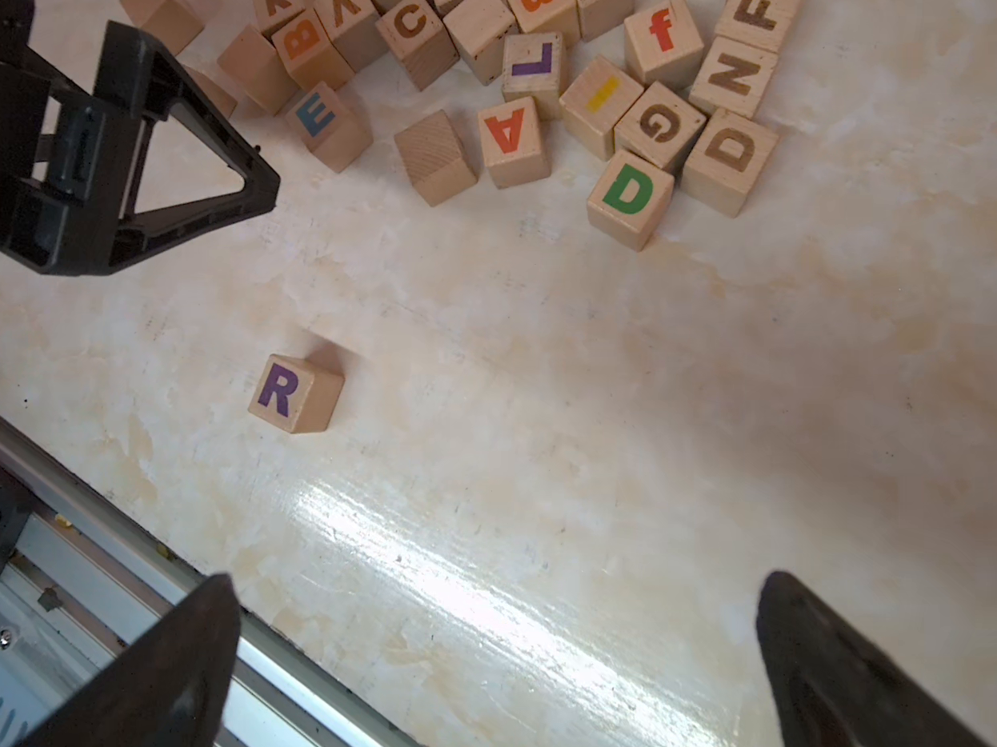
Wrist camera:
Question: can u tell if the light-wood letter block at (294, 401) is left or right of gripper
1. right 2. left
Answer: 2.

Question: How far is it, along the gripper's heading, from the fingertips to the light-wood letter block at (294, 401)?
1. 7.4 cm 2. 15.4 cm 3. 32.3 cm 4. 67.6 cm
Answer: 2.

